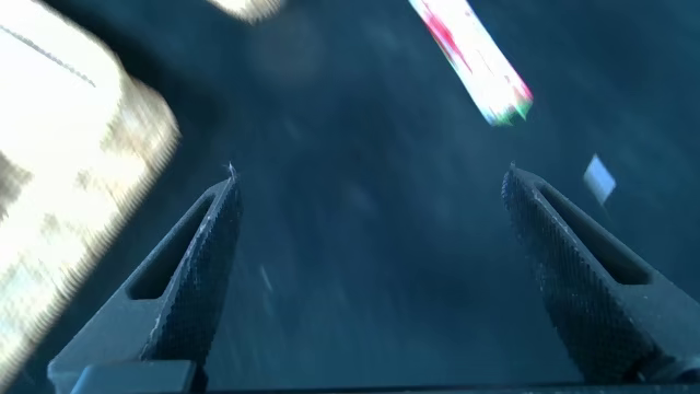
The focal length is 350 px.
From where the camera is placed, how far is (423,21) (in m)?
0.258

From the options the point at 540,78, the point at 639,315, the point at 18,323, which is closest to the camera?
the point at 639,315

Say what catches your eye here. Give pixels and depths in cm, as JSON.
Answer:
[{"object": "candy", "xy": [470, 55], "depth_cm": 23.4}]

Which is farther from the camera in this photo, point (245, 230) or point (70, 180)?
point (245, 230)

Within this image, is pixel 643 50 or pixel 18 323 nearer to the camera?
pixel 18 323

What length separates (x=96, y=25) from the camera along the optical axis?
25.5 centimetres

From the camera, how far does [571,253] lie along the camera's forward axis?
0.268 feet

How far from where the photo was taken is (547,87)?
9.90 inches

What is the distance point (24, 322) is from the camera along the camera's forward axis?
0.212 m

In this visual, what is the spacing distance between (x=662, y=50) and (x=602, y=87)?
0.054m

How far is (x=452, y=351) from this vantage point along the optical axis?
8.80 inches

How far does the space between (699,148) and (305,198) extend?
27.7 centimetres

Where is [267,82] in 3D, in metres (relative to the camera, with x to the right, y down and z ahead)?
(-0.054, -0.080, 0.250)

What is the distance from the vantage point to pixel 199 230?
9.0 centimetres

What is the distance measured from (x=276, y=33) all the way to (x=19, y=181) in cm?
20.0

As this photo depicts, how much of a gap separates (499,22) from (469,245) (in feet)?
0.545

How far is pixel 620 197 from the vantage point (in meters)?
0.240

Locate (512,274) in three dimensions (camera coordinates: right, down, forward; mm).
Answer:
(111, 51, 231)
